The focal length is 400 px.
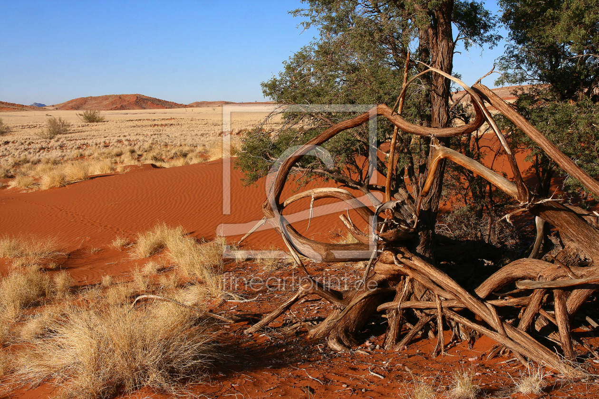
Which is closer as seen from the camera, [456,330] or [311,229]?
[456,330]

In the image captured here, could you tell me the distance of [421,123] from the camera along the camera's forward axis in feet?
20.4

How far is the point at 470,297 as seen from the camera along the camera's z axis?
3.94 metres

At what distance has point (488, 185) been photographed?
862 cm

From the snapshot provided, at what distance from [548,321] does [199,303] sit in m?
4.43

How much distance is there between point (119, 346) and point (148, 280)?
3997mm

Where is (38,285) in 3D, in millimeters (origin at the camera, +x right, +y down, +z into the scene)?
(-4646, 1537, 7145)

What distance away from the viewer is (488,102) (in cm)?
340

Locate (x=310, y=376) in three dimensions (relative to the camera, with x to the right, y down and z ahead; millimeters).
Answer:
(105, 1666, 3773)

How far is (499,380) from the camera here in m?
3.47

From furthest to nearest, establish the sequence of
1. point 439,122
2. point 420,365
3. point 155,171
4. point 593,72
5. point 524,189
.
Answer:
point 155,171 → point 593,72 → point 439,122 → point 420,365 → point 524,189

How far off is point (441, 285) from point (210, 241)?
7.18 metres

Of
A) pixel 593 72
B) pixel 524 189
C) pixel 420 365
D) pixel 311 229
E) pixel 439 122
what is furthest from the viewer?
pixel 311 229

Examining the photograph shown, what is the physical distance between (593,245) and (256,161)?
555cm

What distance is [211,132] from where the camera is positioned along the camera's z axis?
38906 mm

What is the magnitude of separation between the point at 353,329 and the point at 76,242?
9.19m

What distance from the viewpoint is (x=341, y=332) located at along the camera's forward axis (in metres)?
4.52

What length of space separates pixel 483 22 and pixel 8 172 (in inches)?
976

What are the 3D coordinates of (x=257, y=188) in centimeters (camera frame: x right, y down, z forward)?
(-157, -42, 1517)

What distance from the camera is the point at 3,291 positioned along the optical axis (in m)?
6.70

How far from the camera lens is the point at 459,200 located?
8.62 meters

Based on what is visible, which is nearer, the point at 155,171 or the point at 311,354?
the point at 311,354

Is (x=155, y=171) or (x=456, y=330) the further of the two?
(x=155, y=171)
